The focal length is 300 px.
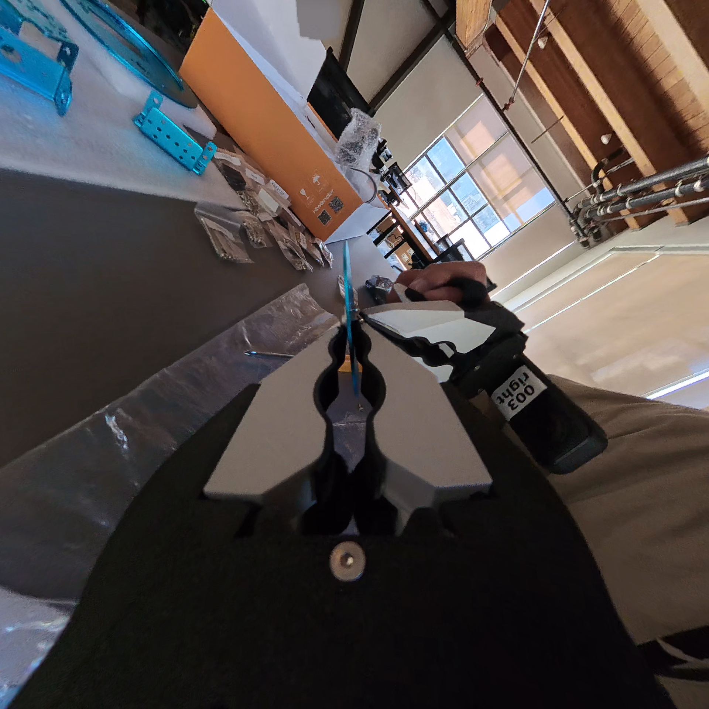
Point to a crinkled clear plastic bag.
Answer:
(153, 414)

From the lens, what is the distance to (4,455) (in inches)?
3.79

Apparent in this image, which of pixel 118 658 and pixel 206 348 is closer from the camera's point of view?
pixel 118 658

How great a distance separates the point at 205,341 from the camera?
0.605 ft

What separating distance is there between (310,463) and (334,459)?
14.1 cm

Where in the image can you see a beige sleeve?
(613, 441)

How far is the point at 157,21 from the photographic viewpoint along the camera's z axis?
8.055 feet

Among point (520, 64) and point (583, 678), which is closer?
point (583, 678)

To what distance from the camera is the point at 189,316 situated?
18.6 cm

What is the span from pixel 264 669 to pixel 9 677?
0.094 m

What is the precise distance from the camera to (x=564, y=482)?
0.291 m

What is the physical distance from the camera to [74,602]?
9.1 cm

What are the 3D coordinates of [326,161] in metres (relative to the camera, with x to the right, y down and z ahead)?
(-0.038, -0.257, 0.397)

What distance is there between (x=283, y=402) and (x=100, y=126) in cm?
27.1

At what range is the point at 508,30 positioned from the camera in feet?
13.713

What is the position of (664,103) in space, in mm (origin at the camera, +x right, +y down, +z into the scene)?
(3372, -2730, 3232)

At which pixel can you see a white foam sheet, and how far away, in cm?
[76,153], 18.3 cm

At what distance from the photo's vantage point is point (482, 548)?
0.052 metres

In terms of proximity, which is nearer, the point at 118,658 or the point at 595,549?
the point at 118,658

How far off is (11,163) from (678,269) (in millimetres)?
4747
